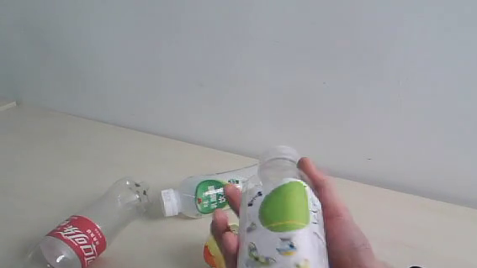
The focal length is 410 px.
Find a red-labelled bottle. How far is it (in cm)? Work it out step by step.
Position in the image: (68, 249)
Edge pixels: (57, 227), (88, 266)
Span in pixels = √((88 − 57)² + (266 − 227)²) = 50 px
Actual span ≈ 6.1 cm
Depth = focal length × actual span / span in pixels = 410 × 6.1 / 50 = 50.0 cm
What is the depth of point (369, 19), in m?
0.589
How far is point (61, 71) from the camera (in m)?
0.883
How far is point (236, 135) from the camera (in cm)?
79.3
